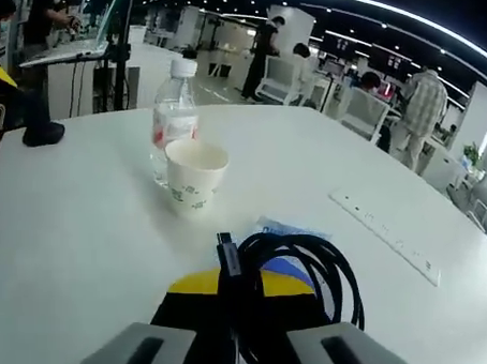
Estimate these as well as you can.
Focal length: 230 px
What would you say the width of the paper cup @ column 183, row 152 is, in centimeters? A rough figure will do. ~6cm.
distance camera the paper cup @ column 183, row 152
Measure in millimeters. ~269mm.
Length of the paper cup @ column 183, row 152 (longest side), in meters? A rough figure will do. ~0.09m.
